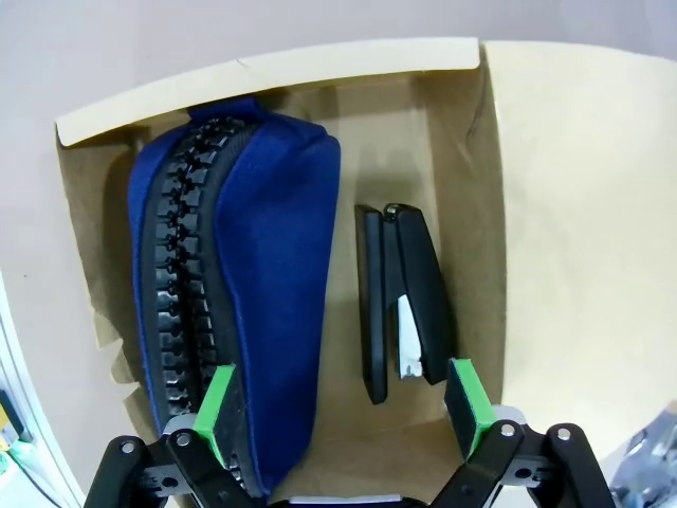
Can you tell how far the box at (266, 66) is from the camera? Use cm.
Roughly 12.6 centimeters from the viewpoint.
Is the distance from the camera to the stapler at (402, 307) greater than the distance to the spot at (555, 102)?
yes
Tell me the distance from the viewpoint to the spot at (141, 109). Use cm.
About 12.5 centimeters.
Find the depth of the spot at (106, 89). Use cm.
Somewhere near 19.6 centimeters.
